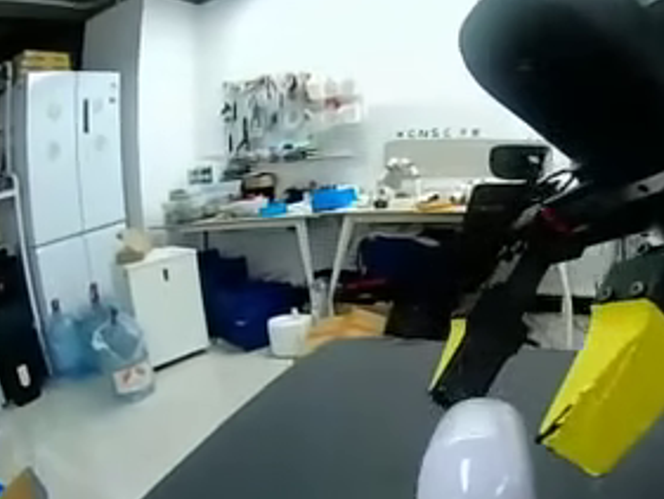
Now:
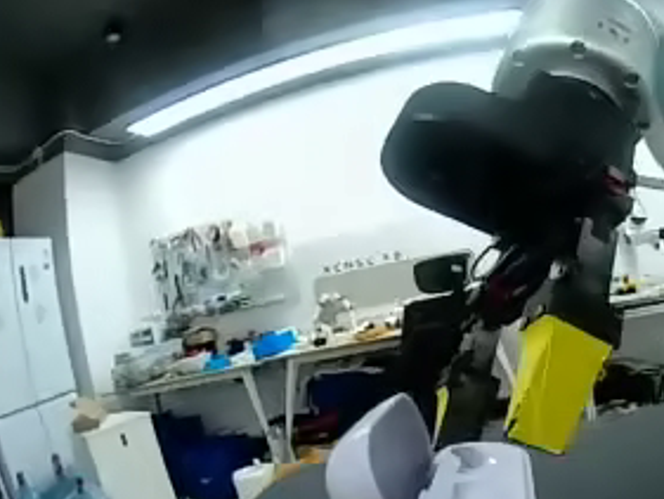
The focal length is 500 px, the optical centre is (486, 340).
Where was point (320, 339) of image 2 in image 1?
[381, 201]
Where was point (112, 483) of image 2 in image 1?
[146, 316]
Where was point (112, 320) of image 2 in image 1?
[172, 155]
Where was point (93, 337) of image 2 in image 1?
[150, 170]
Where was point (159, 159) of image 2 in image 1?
[245, 4]
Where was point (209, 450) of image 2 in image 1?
[249, 294]
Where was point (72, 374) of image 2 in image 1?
[123, 205]
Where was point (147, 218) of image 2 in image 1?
[224, 60]
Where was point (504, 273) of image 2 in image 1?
moved
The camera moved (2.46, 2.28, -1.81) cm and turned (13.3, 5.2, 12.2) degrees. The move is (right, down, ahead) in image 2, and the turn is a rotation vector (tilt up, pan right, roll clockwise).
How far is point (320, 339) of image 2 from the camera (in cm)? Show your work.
Same point in image 1: (381, 201)
Lens distortion: too large to triangulate
Estimated depth ≈ 283.7 cm
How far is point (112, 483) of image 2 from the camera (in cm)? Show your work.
Same point in image 1: (146, 316)
Lens distortion: too large to triangulate
Estimated depth ≈ 199.8 cm
